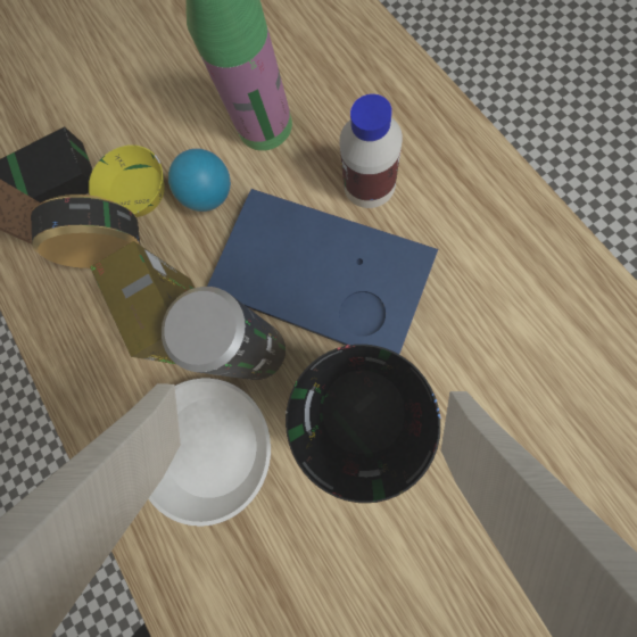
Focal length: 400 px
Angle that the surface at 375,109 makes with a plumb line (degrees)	90
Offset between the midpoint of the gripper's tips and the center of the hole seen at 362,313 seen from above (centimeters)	8.0
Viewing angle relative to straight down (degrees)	13
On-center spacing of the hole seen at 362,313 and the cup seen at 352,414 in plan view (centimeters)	8.4
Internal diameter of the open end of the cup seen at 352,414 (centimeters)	8.2
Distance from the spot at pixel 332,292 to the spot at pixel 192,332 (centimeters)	14.9
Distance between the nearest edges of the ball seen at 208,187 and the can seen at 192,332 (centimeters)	11.4
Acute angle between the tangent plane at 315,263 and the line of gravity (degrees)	90
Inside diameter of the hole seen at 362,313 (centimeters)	4.0
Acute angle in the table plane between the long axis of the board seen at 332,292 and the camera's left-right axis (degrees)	22
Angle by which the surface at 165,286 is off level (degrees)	90
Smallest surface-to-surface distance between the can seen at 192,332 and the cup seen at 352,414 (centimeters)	4.0
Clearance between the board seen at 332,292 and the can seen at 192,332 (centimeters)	0.8
